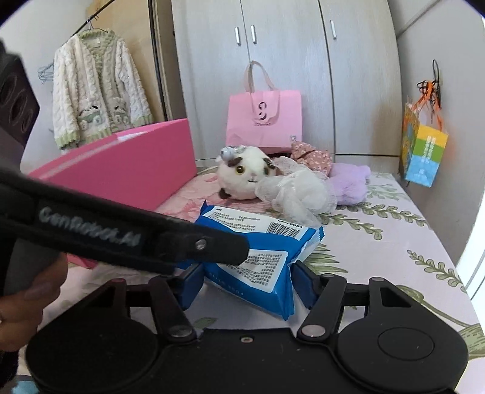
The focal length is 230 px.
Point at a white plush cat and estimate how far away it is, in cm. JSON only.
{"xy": [245, 176], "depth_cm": 26.6}
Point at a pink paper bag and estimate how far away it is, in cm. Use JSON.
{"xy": [265, 121], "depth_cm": 85.8}
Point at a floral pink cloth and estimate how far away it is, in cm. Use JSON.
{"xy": [312, 158], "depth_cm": 29.0}
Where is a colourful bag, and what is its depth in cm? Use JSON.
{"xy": [424, 158], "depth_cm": 50.9}
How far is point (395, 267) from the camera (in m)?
0.16
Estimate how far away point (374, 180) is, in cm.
32.6
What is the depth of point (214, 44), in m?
0.82
